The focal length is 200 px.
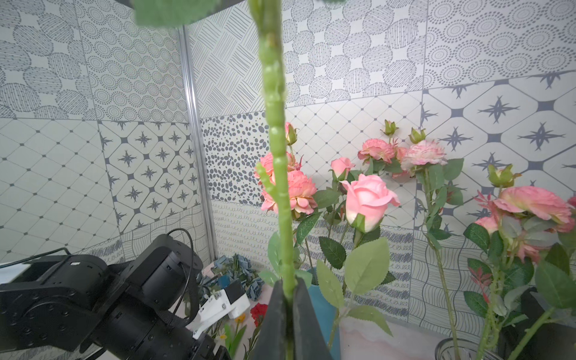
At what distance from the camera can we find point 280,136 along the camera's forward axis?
0.227 ft

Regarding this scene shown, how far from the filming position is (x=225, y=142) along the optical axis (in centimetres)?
82.2

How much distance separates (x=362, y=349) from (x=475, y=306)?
31.9 cm

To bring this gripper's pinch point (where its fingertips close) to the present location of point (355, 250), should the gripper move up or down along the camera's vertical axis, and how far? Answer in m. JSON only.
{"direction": "down", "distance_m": 0.030}

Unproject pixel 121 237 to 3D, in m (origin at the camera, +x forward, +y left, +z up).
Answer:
(0.650, 0.529, -0.185)

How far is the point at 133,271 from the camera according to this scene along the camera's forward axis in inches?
9.24

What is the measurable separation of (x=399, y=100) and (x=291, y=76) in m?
0.32

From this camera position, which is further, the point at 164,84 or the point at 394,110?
the point at 164,84

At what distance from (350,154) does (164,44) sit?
768 millimetres

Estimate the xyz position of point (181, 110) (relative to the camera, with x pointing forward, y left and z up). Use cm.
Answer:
(81.8, 42.2, 24.7)

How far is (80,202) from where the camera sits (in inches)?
22.03

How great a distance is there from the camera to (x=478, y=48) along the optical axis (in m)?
0.43

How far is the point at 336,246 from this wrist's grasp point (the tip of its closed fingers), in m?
0.17

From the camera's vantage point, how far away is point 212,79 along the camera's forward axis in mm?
793

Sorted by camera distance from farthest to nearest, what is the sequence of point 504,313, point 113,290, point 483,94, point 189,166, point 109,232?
point 189,166 > point 109,232 > point 483,94 > point 504,313 > point 113,290

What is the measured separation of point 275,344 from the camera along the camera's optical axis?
0.199 ft

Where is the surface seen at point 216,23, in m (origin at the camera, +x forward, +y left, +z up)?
(0.738, 0.252, 0.521)

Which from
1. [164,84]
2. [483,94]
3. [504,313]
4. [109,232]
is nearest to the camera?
[504,313]

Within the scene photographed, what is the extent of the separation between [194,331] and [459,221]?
2.005 feet

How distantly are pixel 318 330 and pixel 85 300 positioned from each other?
0.27 metres

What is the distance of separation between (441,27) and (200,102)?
0.81 meters

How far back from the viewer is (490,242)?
29.6 centimetres

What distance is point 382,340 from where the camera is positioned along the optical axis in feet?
1.77

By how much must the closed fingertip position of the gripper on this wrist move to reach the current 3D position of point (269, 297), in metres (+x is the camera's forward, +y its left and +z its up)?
(0.603, 0.056, -0.341)

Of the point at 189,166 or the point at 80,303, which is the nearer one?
the point at 80,303

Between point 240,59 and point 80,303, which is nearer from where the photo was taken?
point 80,303

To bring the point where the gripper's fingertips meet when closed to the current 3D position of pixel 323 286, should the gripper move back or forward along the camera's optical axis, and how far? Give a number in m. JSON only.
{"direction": "forward", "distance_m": 0.151}
